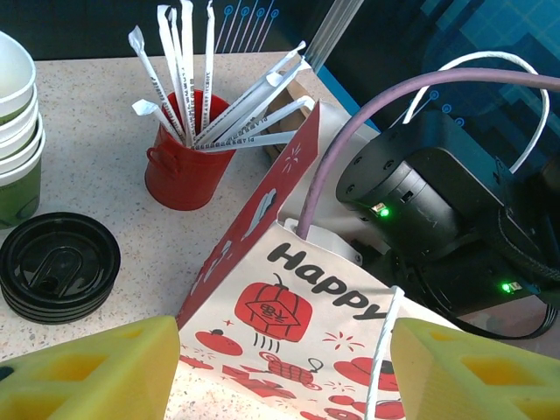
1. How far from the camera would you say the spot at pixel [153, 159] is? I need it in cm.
Approximately 37.5 centimetres.
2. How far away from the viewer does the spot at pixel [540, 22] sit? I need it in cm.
Approximately 52.6 centimetres.
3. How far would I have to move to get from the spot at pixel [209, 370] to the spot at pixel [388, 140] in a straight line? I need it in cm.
Approximately 26.2 centimetres.
